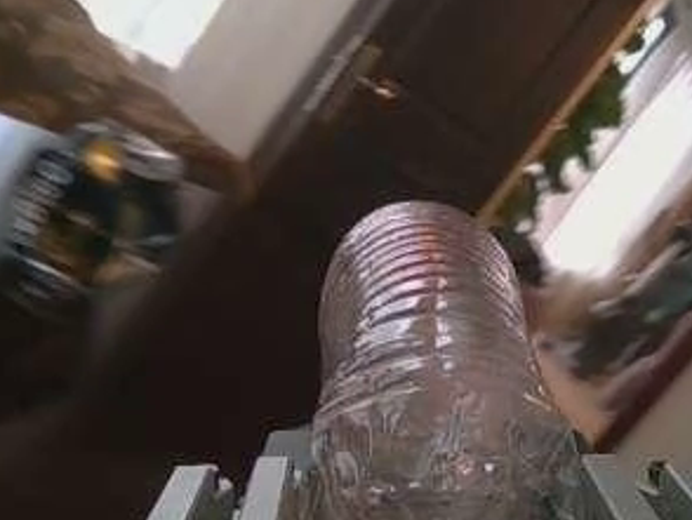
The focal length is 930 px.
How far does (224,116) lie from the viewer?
238.7 cm

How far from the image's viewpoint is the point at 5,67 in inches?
59.65

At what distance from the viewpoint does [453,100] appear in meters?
2.489

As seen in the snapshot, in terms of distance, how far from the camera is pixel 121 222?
1.806ft

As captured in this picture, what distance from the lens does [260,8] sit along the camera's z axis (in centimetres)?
235.9
